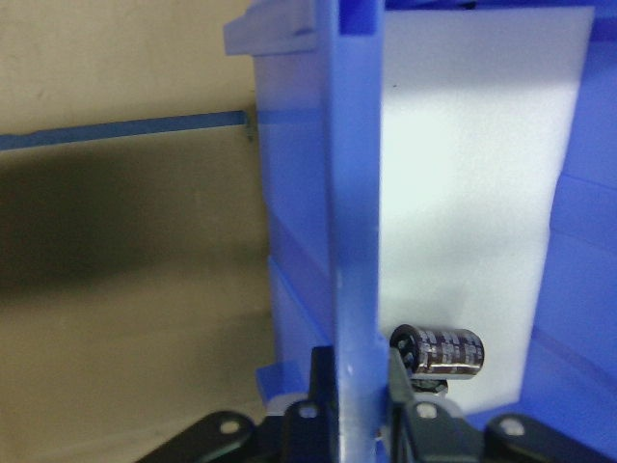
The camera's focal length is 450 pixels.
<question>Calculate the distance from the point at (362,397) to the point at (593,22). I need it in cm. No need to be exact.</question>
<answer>23 centimetres.</answer>
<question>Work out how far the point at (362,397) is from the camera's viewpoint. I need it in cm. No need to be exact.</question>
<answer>12 centimetres.</answer>
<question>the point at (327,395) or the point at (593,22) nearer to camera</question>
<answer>The point at (327,395).</answer>
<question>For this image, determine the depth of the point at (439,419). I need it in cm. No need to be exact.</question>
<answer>11 centimetres.</answer>
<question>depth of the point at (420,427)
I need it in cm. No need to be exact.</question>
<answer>11 centimetres.</answer>
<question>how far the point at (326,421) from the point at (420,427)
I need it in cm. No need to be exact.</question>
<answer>2 centimetres.</answer>
